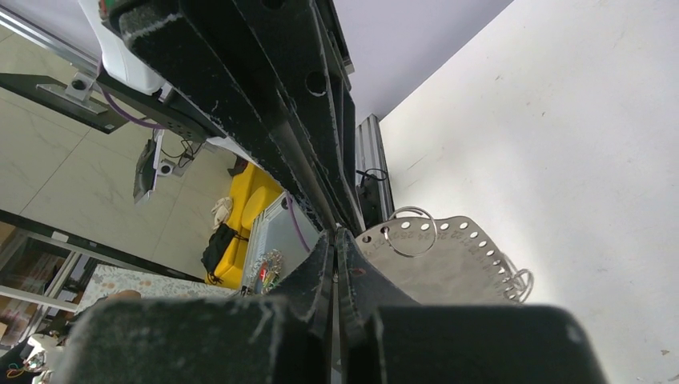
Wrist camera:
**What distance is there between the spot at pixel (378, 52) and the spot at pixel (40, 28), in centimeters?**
69.9

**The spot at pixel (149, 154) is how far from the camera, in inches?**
31.8

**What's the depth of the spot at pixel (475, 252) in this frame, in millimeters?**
169

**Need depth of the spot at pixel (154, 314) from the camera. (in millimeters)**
32

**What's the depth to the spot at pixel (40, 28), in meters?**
0.705

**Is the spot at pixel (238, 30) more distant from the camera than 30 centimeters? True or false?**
false

